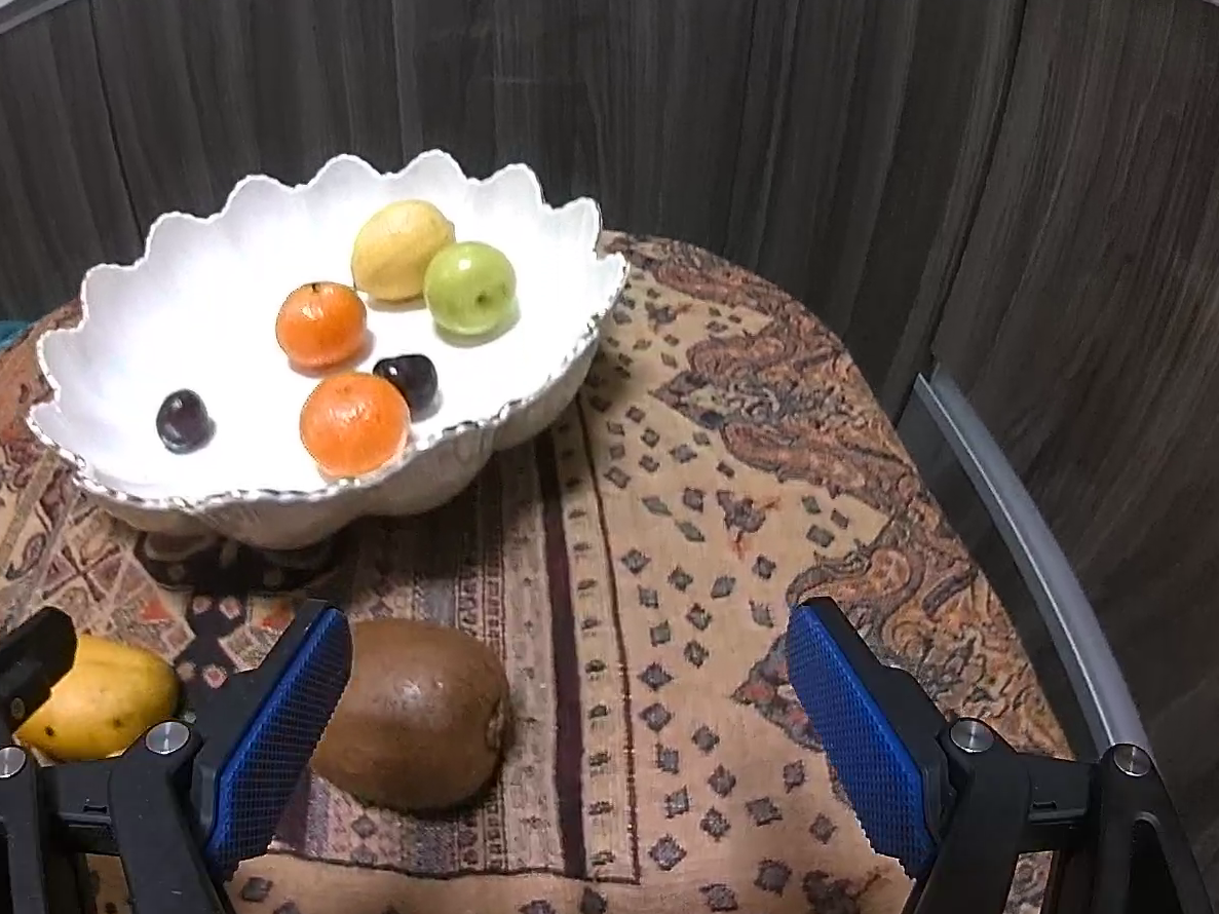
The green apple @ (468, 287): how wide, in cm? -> 4.6 centimetres
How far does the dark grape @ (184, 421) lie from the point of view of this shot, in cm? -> 25.0 centimetres
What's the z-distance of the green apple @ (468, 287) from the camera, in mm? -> 300 millimetres
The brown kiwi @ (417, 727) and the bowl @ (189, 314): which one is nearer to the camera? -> The brown kiwi
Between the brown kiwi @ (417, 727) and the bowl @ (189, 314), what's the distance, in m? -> 0.284 metres
